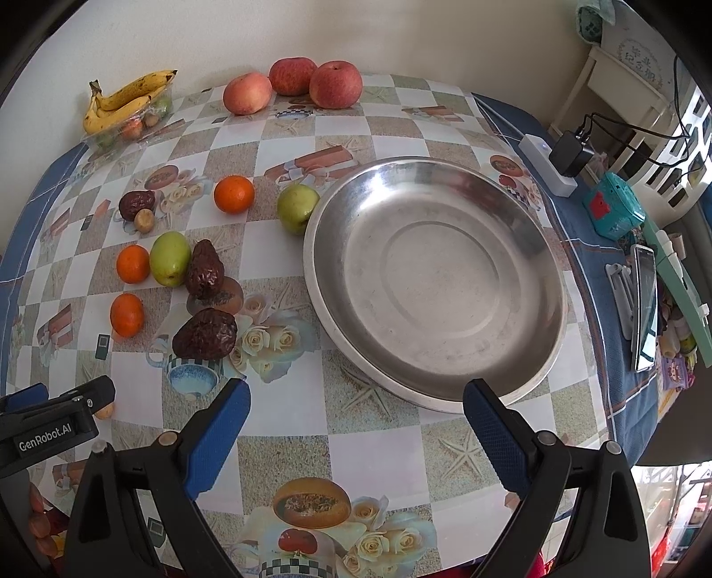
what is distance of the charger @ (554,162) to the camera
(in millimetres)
~278 mm
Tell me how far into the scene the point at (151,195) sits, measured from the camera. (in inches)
~8.7 in
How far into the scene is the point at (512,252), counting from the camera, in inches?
~9.4 in
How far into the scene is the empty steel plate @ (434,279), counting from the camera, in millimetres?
~224 mm
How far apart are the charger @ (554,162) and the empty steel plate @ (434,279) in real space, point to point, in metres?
~0.298 m
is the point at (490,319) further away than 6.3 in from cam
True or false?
True
